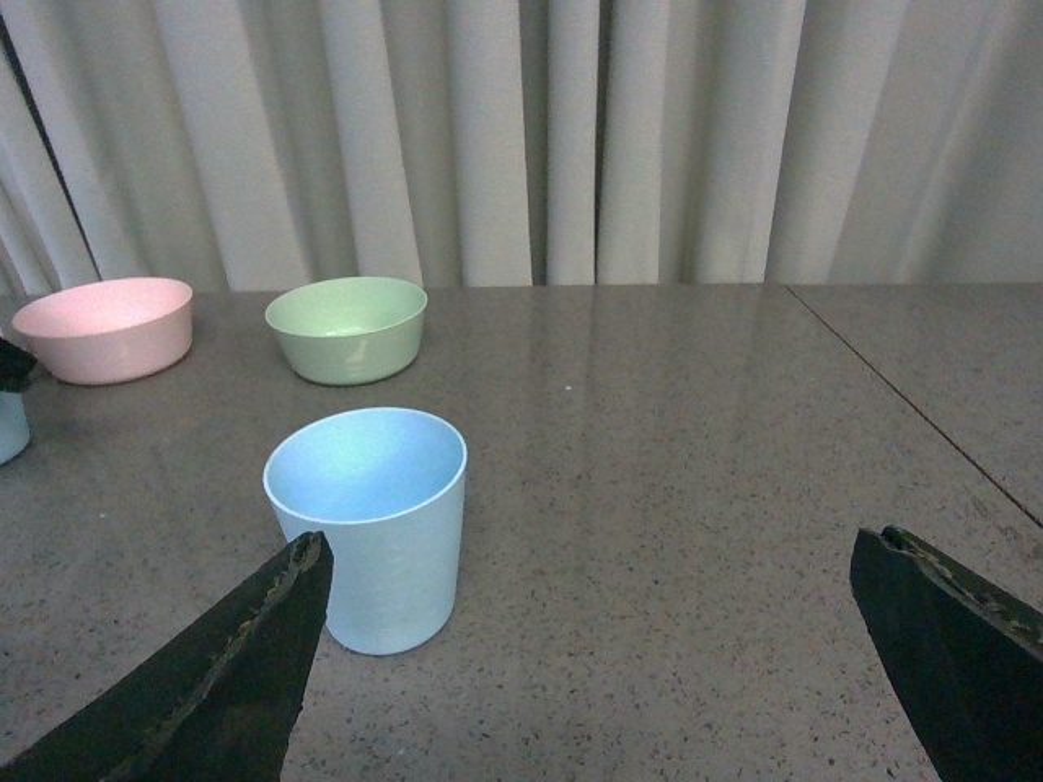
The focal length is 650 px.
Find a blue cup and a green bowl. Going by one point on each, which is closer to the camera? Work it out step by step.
Blue cup: at (370, 476), depth ≈ 28.9 cm
Green bowl: at (316, 316), depth ≈ 52.7 cm
Compare the depths: 28.9 < 52.7
Answer: blue cup
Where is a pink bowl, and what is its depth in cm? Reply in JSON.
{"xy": [132, 342], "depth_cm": 46.0}
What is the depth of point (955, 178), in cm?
65.0
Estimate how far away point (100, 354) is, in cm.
45.4
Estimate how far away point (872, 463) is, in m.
0.385
